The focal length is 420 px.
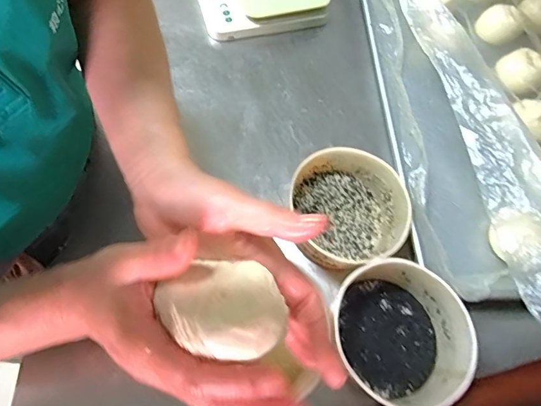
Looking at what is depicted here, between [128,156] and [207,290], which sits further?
[128,156]

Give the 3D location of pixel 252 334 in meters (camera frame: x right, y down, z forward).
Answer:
(-0.010, 0.064, 0.218)

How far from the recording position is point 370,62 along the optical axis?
0.633 m

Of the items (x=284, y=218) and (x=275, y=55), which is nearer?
(x=284, y=218)

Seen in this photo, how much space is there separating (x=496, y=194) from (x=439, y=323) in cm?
14.7

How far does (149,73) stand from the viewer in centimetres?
29.8

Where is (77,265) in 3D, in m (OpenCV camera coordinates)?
(-0.128, 0.040, 0.273)

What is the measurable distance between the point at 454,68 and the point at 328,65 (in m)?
0.205

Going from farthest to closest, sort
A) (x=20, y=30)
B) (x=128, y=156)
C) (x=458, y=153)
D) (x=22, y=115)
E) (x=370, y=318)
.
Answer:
(x=458, y=153) > (x=370, y=318) > (x=128, y=156) > (x=22, y=115) > (x=20, y=30)

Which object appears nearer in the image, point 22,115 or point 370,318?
point 22,115

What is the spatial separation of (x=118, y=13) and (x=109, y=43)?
0.027 meters

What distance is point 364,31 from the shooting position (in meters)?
0.655

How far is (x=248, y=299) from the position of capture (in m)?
0.227

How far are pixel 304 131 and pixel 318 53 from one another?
0.156m

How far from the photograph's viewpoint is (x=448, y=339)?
46.3 cm

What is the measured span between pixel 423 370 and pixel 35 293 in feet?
1.259

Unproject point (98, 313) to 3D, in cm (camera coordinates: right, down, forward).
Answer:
(-10.2, 6.4, 24.8)

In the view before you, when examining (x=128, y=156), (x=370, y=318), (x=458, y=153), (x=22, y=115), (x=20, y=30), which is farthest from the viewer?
(x=458, y=153)

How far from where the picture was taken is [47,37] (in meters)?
0.232

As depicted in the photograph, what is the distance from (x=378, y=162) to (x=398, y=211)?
5.9 centimetres

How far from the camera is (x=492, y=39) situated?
65.0 cm

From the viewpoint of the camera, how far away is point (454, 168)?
1.915ft

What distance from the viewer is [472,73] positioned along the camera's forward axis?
477 mm
